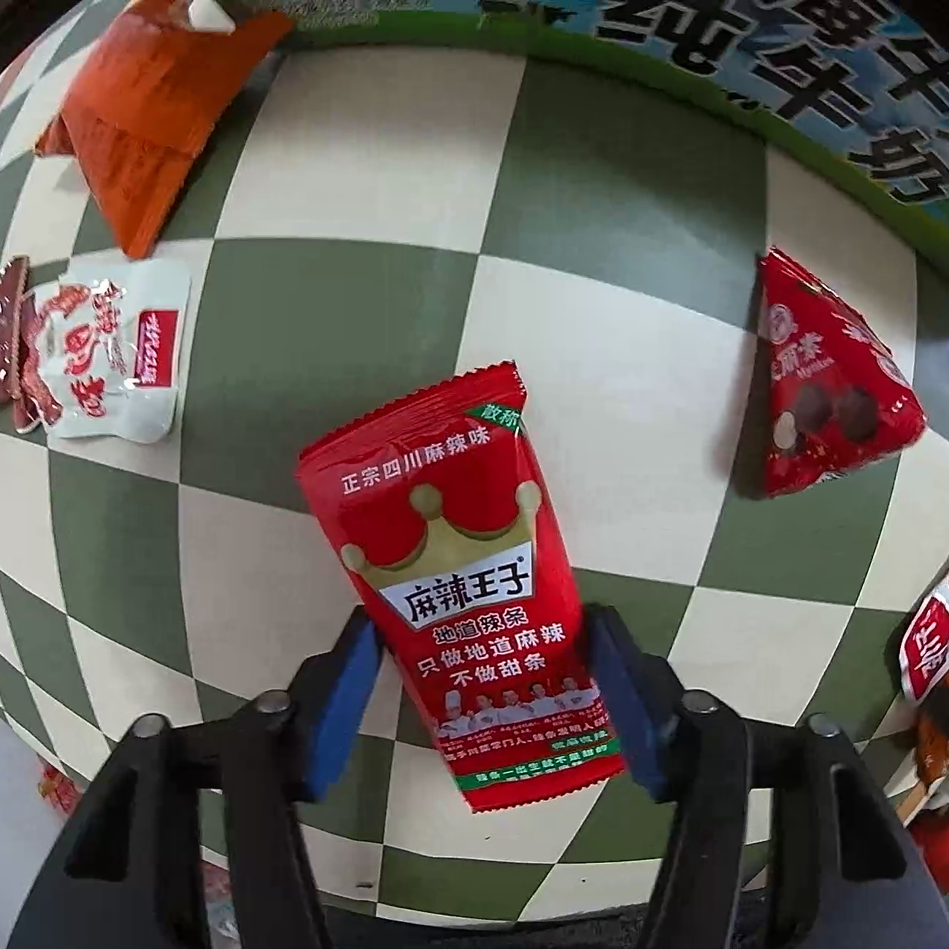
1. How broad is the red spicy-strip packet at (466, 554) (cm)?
approximately 4.9 cm
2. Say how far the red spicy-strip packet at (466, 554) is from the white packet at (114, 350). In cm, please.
approximately 13.2 cm
